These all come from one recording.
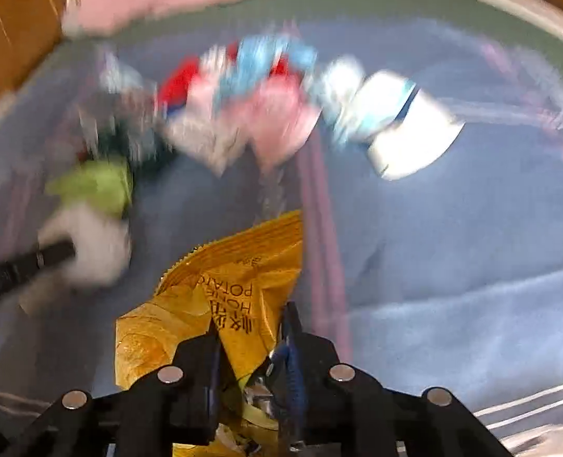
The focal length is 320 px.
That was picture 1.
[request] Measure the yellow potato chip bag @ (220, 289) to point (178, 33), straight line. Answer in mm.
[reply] 604 mm
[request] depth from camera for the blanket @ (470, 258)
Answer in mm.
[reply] 220 mm
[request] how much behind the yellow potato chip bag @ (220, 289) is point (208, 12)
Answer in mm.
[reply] 469 mm
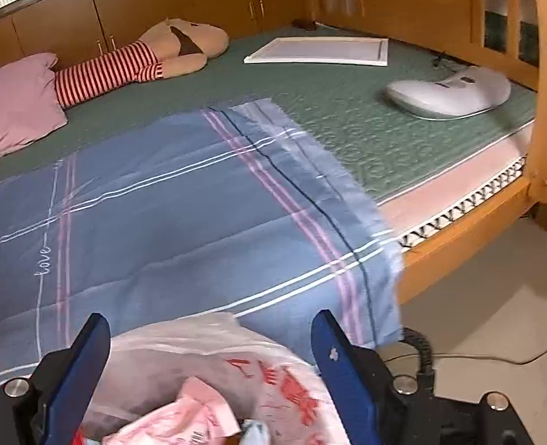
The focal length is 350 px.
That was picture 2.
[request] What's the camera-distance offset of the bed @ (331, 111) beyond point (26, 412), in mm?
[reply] 673 mm
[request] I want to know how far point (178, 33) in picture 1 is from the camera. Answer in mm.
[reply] 522 mm
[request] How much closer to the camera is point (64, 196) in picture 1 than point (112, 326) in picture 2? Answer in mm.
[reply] 100 mm
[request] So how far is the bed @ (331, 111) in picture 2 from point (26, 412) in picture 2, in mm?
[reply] 758 mm
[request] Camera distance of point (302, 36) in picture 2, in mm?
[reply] 1407 mm
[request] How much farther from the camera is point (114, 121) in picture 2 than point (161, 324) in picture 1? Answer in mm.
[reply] 745 mm
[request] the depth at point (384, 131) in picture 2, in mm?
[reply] 642 mm
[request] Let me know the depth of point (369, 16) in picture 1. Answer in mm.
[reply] 490 mm
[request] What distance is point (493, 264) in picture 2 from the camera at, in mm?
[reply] 811 mm
